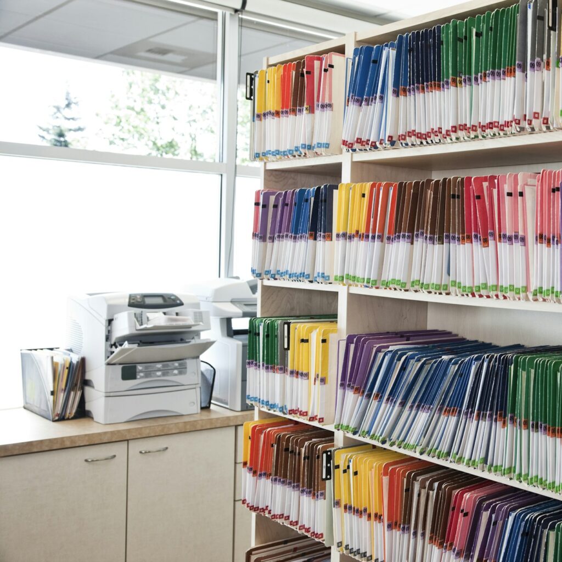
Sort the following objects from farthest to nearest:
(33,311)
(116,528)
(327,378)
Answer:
(33,311) > (116,528) > (327,378)

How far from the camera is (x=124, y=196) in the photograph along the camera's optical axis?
3.78m

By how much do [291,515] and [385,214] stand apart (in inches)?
39.7

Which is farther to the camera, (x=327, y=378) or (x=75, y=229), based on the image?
(x=75, y=229)

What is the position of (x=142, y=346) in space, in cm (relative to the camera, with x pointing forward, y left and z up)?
(304, 61, -29)

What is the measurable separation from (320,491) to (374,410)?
1.21ft

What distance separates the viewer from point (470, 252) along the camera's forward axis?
5.60ft

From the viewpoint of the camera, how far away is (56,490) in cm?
283

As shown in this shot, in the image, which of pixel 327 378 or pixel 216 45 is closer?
pixel 327 378

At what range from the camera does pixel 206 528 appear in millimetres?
3215

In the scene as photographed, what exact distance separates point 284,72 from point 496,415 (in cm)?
124

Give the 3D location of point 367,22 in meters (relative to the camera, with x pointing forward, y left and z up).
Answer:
(4.39, -0.55, 1.64)

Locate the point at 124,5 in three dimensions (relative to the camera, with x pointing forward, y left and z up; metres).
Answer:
(3.71, 0.84, 1.47)

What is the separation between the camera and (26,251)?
137 inches

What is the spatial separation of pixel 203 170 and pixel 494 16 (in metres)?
2.54

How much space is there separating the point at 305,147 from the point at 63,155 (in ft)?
5.89

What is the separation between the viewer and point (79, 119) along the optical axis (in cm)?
356

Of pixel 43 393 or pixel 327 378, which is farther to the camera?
pixel 43 393

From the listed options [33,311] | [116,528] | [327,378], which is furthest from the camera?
[33,311]

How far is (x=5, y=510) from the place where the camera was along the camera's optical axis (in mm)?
2711

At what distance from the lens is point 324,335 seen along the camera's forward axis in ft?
6.82

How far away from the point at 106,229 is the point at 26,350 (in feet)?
2.58

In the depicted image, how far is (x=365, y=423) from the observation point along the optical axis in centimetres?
194
